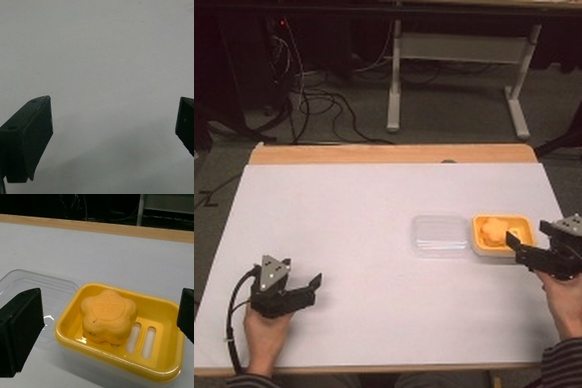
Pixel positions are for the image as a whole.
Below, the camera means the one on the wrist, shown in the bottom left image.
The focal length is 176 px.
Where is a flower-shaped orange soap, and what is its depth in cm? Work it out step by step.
Pixel: (108, 315)
Edges: (81, 312), (134, 320)
Apparent span = sqrt((134 - 81)^2 + (320 - 312)^2) = 54 px
Real span: about 5.8 cm
Distance = focal length * real span / apparent span = 176 * 5.8 / 54 = 18.9 cm
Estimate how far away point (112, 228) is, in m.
0.441
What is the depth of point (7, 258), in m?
0.351
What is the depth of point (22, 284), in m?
0.291
